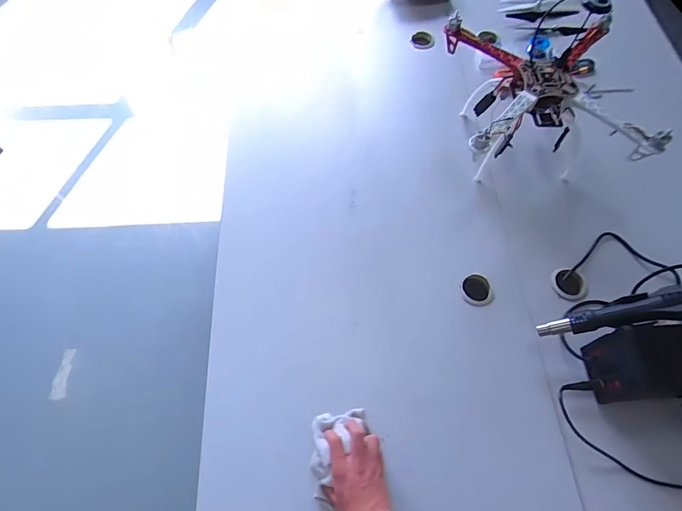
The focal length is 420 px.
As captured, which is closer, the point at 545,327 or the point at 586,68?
the point at 545,327

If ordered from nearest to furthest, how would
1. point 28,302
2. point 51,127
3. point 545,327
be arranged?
1. point 545,327
2. point 28,302
3. point 51,127

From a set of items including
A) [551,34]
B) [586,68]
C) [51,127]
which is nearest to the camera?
[586,68]

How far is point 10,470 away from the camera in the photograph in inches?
71.41

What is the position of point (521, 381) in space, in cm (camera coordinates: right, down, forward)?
(32.4, 22.7, 74.4)

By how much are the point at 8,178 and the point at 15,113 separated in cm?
38.5

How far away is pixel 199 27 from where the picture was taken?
2.237 meters

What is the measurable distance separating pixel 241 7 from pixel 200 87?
1.415ft

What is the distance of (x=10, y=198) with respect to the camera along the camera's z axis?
171.9 cm

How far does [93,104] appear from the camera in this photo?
2.120 metres

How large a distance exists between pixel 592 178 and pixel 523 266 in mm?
275

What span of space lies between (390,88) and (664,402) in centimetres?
89.1

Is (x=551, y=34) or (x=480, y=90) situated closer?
(x=480, y=90)

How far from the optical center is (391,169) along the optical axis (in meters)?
0.982

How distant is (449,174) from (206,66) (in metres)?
1.798

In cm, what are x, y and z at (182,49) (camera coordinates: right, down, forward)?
(-86.6, -112.8, 230.9)

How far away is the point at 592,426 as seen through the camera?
0.758 meters

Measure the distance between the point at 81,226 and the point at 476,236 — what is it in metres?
1.647

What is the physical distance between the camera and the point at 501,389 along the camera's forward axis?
2.513ft

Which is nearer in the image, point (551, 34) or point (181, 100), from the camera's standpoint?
point (551, 34)

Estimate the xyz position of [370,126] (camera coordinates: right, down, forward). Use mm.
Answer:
(70, -307, 1004)

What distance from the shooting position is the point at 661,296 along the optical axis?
68.6cm

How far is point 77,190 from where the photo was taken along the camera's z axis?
1.793m
